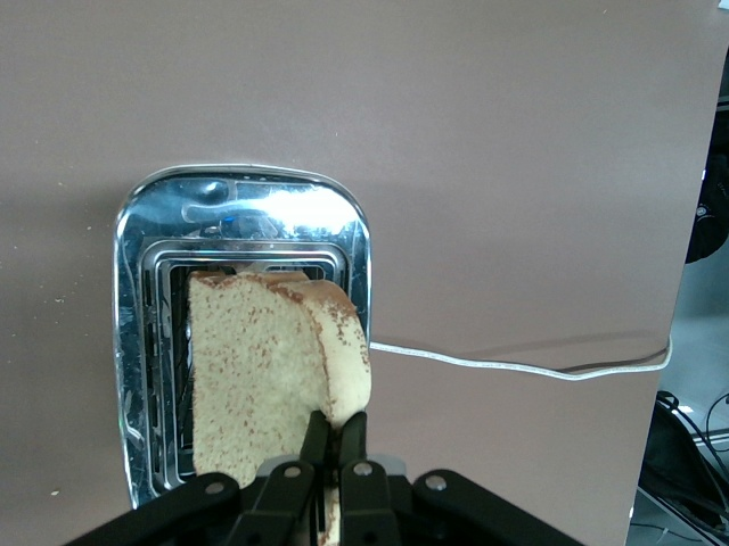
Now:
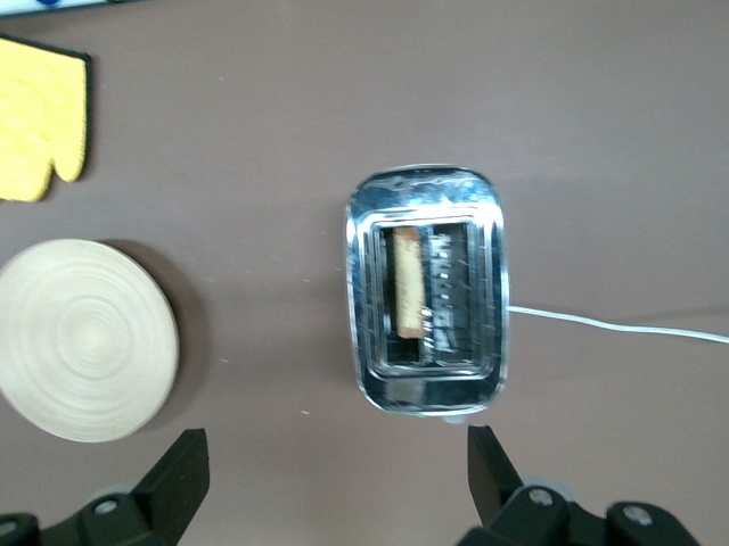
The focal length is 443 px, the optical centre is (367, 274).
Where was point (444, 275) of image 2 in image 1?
hidden
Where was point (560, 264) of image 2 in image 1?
[416, 291]
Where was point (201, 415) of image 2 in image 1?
out of view
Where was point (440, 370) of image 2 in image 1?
hidden
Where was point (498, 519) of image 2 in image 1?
on the gripper
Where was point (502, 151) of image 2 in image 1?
[362, 143]
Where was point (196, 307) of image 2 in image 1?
out of view
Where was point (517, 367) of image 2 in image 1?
hidden
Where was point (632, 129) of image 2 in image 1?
[506, 140]
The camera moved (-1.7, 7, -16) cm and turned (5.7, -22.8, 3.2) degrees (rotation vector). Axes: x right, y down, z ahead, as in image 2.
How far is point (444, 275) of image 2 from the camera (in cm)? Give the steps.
Match in image 1: hidden, so can't triangulate
Depth by eye ≈ 44.2 cm
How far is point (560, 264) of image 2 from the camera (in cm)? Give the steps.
Match in image 1: (416, 291)
Lens distortion: small
Without the rotation = (416, 291) rotated by (-5.7, 22.8, -3.2) degrees = (618, 333)
Shift in y = 333 − 264 = 69 px
Pixels from centre = 333 − 274 = 59 px
Depth = (focal length × move down − pixels from centre × move ahead) ÷ shift = (443 × 7 − 59 × (-16)) ÷ 69 = (3101 − (-944)) ÷ 69 = 4045 ÷ 69 = 58.6 cm
